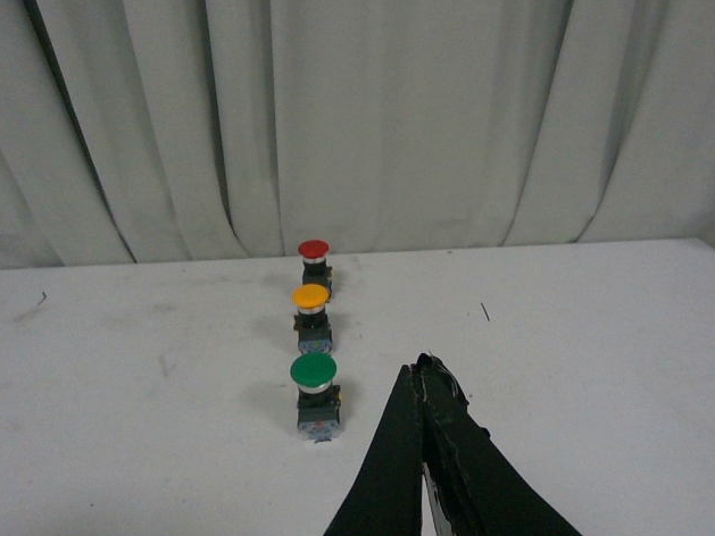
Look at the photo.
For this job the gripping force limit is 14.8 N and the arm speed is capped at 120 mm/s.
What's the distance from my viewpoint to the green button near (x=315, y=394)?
Approximately 37.2 centimeters.
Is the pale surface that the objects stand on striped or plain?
Plain
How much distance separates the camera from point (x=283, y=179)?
Approximately 60.5 centimeters.
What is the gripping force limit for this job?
14.8 N
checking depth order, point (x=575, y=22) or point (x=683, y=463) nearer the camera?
Point (x=683, y=463).
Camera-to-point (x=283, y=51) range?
Approximately 51.3 centimeters.
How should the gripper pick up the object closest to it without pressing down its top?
Grip the dark body from the sides.
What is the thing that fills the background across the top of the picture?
It is a pale grey curtain hanging in folds.
